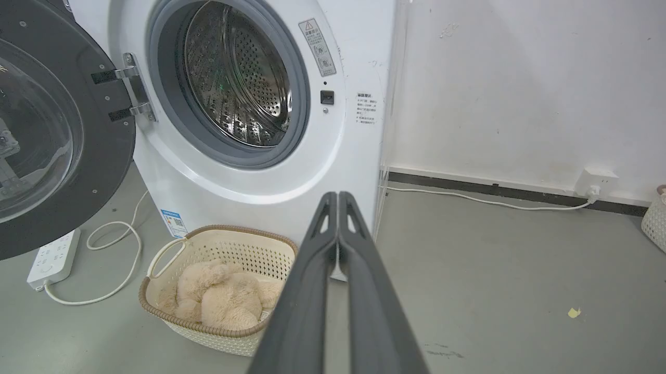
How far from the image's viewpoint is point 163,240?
2.689ft

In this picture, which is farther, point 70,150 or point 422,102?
point 422,102

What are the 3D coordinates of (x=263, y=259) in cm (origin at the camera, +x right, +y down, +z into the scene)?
(-17.5, 19.3, 65.5)

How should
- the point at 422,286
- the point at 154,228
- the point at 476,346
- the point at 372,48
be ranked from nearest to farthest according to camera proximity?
the point at 372,48 → the point at 476,346 → the point at 422,286 → the point at 154,228

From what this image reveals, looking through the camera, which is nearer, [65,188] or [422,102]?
[65,188]

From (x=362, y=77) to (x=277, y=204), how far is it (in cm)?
32.3

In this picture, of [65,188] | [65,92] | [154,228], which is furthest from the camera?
[154,228]

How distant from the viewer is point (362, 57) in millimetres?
355

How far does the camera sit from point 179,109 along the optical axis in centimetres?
54.6

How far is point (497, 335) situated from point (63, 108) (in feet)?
3.19

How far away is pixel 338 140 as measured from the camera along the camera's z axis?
44.5 centimetres

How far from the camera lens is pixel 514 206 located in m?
0.92

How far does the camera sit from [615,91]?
694 mm

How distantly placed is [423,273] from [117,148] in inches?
31.13

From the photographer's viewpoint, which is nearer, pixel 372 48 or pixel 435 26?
pixel 372 48

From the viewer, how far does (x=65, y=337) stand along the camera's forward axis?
1.840ft

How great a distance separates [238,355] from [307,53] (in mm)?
612

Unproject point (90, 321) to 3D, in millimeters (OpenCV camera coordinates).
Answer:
(-589, 338, 595)

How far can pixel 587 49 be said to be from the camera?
2.190 ft

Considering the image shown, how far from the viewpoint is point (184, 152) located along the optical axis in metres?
0.59

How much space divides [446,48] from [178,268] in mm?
950

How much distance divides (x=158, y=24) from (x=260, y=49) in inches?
12.25

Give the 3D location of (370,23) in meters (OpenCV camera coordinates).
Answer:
(0.051, -0.209, 0.330)
